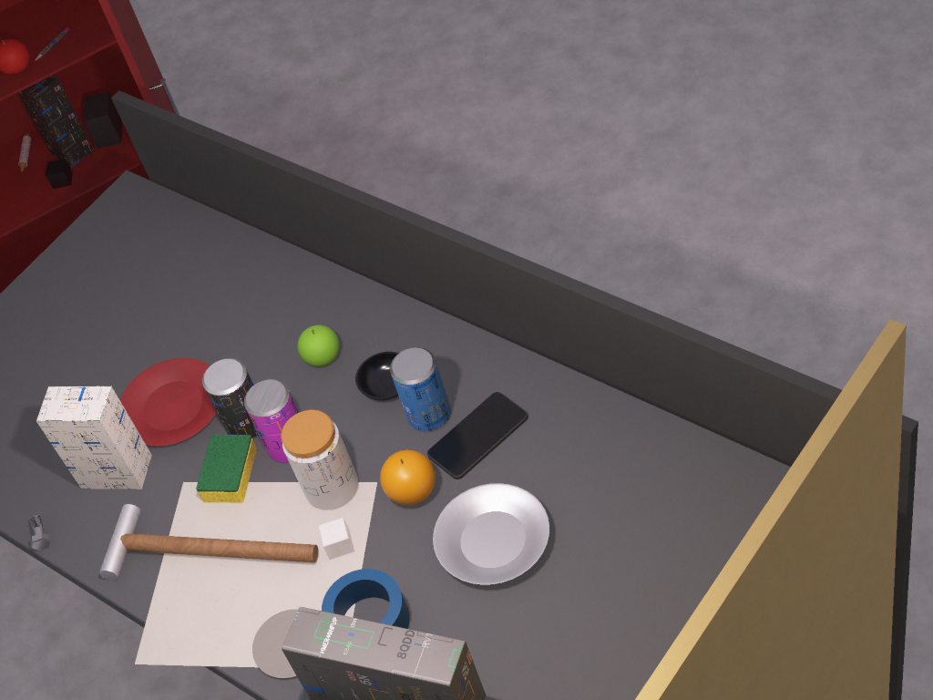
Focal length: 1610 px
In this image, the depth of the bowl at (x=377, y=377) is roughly 240 cm.
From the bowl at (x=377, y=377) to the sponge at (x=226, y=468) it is 27 cm.
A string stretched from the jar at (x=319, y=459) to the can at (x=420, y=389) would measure 18 cm.
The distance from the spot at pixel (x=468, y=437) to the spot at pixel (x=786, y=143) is 157 cm.
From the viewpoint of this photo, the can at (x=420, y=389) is 225 cm away.
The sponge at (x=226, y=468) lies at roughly 231 cm from the camera.
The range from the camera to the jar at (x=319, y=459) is 218 cm.
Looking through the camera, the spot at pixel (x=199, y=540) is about 225 cm away.
